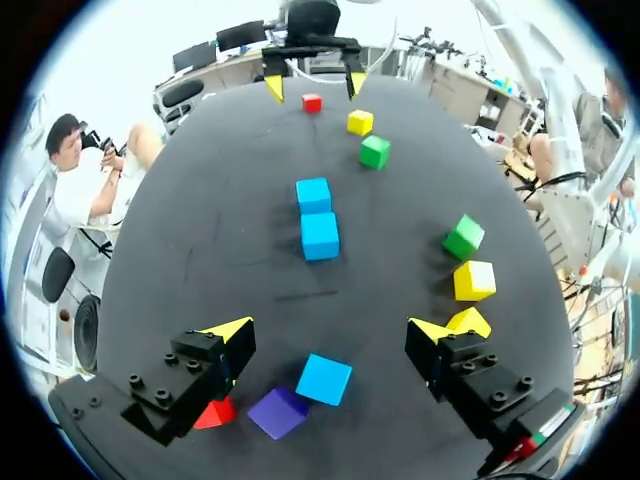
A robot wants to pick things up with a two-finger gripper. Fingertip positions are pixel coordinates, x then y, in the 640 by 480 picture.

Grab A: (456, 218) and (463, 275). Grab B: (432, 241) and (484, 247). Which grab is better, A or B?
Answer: B

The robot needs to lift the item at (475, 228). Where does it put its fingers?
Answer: [[437, 226], [481, 256]]

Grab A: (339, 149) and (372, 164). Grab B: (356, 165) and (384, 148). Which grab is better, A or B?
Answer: B

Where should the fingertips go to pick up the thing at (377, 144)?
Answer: [[357, 149], [391, 165]]

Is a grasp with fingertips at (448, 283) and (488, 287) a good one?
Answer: Yes

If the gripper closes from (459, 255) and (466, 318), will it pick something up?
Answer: No

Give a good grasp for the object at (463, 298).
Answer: [[445, 260], [487, 313]]

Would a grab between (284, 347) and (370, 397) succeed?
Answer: Yes

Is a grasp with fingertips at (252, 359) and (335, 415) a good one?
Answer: No

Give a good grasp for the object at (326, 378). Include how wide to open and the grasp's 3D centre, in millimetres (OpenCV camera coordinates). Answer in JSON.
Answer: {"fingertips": [[305, 327], [348, 422]], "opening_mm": 86, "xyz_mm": [-2, 100, 137]}

